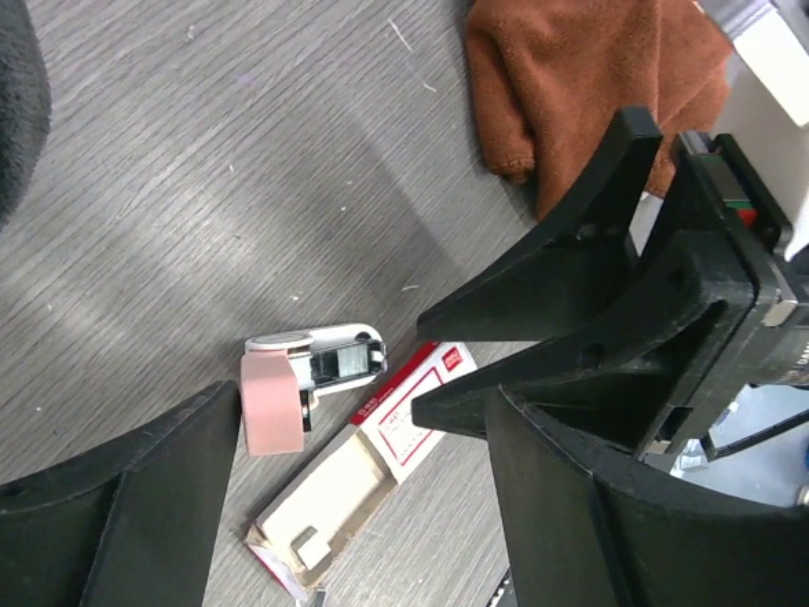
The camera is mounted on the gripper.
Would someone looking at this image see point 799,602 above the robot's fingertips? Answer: no
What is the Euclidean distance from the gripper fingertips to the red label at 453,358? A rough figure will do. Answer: 0.12 m
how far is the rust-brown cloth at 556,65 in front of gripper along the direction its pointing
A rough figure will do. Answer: 0.18 m
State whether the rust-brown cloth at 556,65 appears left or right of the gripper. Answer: right
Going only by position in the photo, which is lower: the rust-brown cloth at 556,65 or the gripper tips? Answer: the gripper tips
